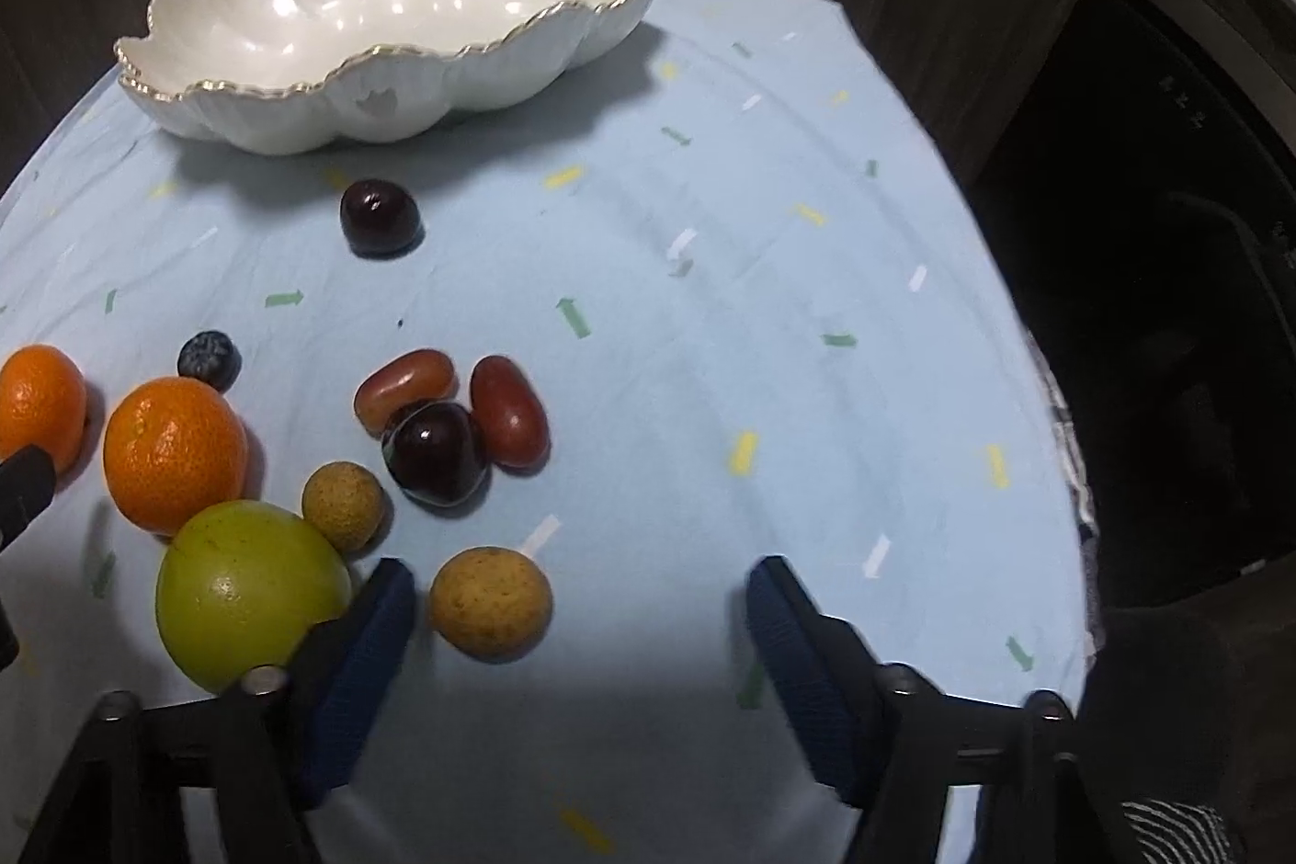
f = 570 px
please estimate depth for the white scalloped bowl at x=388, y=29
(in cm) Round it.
Estimated at 26cm.
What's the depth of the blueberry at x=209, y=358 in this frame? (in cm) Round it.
It's about 15cm away.
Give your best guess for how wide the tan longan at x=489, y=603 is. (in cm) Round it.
3cm wide.
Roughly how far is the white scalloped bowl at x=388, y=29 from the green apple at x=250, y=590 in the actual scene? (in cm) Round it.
Roughly 31cm.
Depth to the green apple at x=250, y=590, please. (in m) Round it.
Around 0.10m.
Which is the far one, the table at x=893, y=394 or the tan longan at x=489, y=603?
It would be the table.
